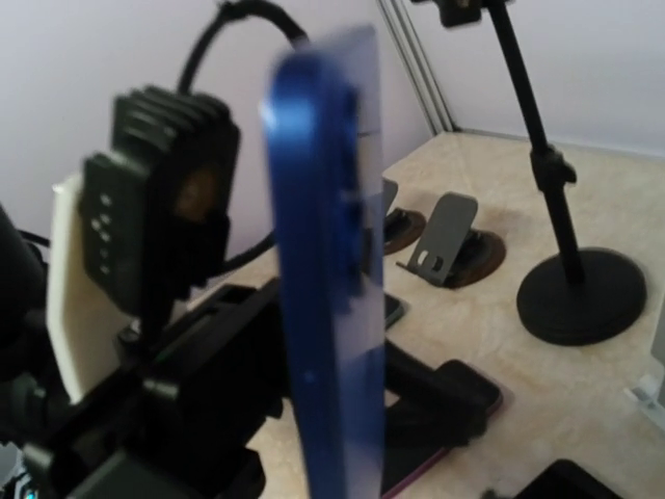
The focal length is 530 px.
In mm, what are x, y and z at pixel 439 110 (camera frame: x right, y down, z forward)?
(200, -250, 926)

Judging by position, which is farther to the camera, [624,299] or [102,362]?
[624,299]

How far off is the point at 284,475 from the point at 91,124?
55.4cm

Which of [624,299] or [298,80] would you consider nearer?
[298,80]

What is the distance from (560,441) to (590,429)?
0.022m

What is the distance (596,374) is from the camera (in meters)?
0.367

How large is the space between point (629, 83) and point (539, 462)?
45.6 cm

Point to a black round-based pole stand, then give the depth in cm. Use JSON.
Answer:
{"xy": [580, 296], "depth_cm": 41.1}

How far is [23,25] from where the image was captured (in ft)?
2.073

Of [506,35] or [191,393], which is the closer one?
[191,393]

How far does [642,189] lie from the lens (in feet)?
1.698

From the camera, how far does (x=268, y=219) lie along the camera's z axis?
865 millimetres

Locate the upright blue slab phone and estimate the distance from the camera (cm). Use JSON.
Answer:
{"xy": [324, 281], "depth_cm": 7.1}

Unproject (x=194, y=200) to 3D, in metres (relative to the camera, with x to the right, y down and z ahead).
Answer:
(-0.032, -0.012, 0.125)

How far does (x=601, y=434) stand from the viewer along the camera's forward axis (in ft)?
1.068

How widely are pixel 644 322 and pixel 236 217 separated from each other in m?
0.617

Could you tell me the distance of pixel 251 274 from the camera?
0.779m

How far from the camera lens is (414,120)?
0.937m

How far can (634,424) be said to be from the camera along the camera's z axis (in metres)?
0.318
